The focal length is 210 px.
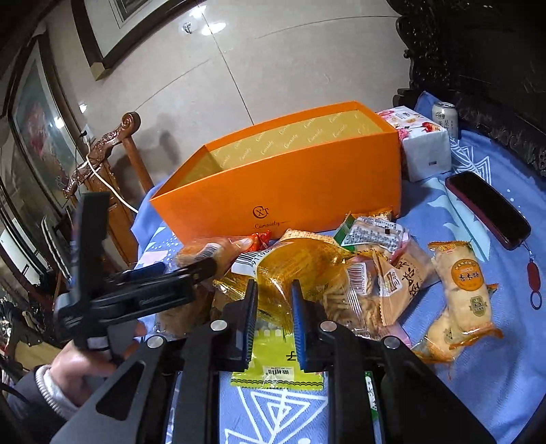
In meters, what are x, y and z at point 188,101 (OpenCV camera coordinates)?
(-0.252, -0.385, 0.495)

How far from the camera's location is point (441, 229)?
7.42 inches

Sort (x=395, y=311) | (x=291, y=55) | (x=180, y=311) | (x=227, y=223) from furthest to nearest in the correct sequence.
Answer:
(x=291, y=55)
(x=227, y=223)
(x=180, y=311)
(x=395, y=311)

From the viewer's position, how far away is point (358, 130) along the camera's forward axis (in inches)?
13.77

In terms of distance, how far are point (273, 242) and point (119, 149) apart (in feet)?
2.500

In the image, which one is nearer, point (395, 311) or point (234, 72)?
point (395, 311)

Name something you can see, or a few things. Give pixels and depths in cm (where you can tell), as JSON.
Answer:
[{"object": "open orange box", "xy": [289, 191], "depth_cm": 23.3}, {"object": "can", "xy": [445, 118]}, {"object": "tissue pack", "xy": [423, 150], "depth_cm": 23.6}, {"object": "dark phone", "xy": [488, 208]}, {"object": "green packet", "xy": [276, 368], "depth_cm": 15.4}, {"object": "rice-cracker pack", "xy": [467, 290]}]

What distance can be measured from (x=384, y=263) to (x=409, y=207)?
132 millimetres

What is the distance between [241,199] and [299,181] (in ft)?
0.241

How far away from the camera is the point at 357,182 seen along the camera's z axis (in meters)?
0.212

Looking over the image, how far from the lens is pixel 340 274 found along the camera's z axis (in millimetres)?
175

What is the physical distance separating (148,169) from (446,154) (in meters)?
0.873

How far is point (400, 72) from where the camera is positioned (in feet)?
1.180

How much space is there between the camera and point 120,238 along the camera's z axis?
26.64 inches

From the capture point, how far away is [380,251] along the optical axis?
173 mm

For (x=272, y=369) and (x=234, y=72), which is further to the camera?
(x=234, y=72)

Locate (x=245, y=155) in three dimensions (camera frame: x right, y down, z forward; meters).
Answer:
(-0.062, -0.166, 0.434)

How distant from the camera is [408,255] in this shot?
0.519ft
